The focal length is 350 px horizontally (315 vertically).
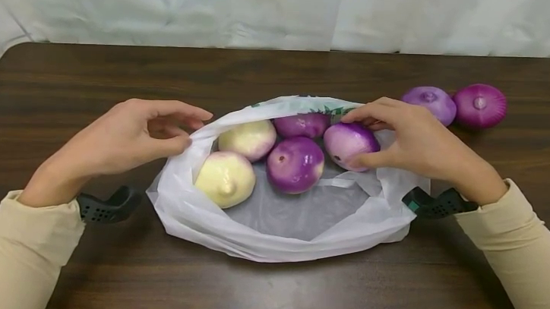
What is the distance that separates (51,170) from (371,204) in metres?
0.324

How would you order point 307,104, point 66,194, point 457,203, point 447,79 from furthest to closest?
point 447,79 > point 307,104 > point 457,203 > point 66,194

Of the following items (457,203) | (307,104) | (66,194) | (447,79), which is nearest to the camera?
(66,194)

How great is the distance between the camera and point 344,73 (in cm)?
58.6

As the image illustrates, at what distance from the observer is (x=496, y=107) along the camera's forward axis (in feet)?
1.610

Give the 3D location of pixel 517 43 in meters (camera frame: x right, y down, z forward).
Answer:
(0.444, -0.224, 0.605)

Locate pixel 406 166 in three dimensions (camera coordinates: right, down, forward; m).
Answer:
(0.141, 0.015, 0.377)

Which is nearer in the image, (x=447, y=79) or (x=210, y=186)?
(x=210, y=186)

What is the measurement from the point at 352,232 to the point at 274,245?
0.267 feet

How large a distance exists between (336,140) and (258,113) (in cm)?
10.6

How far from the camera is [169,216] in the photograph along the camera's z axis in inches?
14.92

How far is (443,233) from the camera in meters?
0.445

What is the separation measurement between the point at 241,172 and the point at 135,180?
0.153 m

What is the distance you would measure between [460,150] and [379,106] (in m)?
0.101

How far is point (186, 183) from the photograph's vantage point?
0.379 meters

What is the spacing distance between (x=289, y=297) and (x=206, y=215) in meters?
0.141

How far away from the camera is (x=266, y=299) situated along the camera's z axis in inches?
15.89

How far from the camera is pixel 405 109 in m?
0.387

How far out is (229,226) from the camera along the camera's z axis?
360 mm

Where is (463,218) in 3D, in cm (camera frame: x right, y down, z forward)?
(19.7, 7.4, 37.1)

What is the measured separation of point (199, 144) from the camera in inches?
16.13

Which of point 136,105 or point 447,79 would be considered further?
point 447,79
